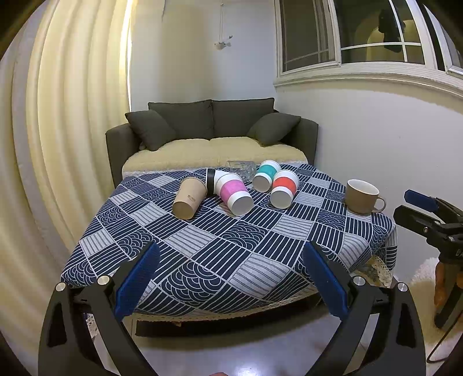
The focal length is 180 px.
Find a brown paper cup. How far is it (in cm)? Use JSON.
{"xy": [192, 192], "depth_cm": 38.9}
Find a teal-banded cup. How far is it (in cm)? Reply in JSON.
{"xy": [262, 180], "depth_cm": 48.8}
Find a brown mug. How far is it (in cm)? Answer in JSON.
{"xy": [362, 195], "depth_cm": 35.8}
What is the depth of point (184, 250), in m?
0.30
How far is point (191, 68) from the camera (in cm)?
126.3
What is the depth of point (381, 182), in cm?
62.0
